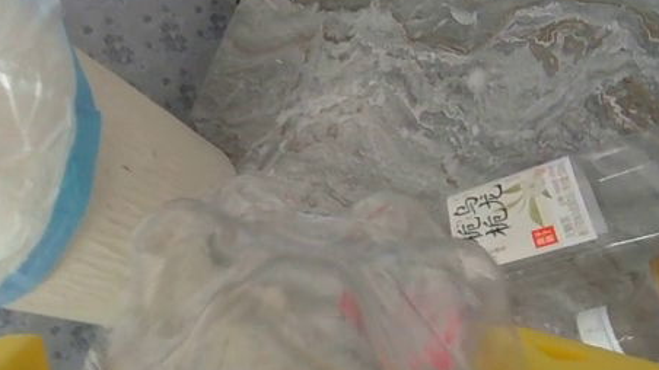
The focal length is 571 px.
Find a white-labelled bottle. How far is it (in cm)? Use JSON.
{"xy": [522, 208], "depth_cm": 34.5}
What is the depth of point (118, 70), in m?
0.730
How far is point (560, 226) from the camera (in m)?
0.325
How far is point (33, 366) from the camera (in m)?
0.090
